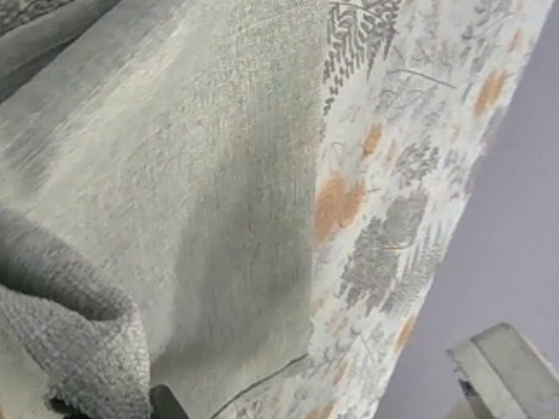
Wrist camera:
Need depth of the spot at pixel column 231, row 127 from the camera.
A) 53.4 cm
B) 27.2 cm
C) 7.1 cm
D) 13.9 cm
B
Determine the distance from the napkin at pixel column 182, row 168 to the spot at pixel column 523, row 359.
A) 3.7 cm
B) 12.9 cm
C) 6.9 cm
D) 2.0 cm
B
between the spot at pixel column 331, row 260 and the spot at pixel column 191, row 163 which is further from camera
A) the spot at pixel column 191, row 163
B) the spot at pixel column 331, row 260
B
Estimate the camera's range to the napkin at pixel column 182, row 168.
A) 44.1 cm
B) 8.6 cm
C) 14.8 cm
D) 25.6 cm
D
How far is the spot at pixel column 466, row 205 from me, looking through this camera?
A) 81.3 cm
B) 41.6 cm
C) 158.8 cm
A
